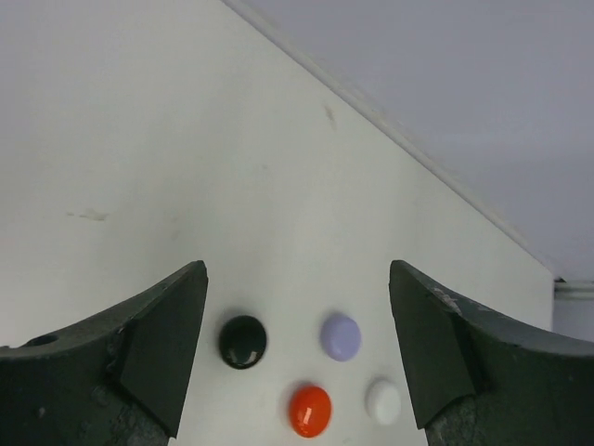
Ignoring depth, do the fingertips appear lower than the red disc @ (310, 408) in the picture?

No.

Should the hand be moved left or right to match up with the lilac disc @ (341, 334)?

Right for the lilac disc @ (341, 334).

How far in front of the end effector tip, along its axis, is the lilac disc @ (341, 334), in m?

Around 0.078 m forward.

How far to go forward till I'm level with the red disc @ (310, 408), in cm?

About 0.6 cm.

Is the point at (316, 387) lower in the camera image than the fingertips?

Yes.

